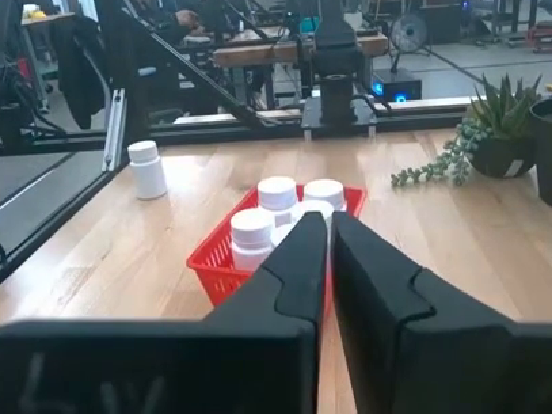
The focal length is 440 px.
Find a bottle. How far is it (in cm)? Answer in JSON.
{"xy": [145, 162], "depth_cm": 56.7}
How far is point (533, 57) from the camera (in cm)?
364.8
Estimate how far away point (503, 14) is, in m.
4.01
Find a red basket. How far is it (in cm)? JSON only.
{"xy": [209, 262], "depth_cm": 35.1}
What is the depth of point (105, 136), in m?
0.84
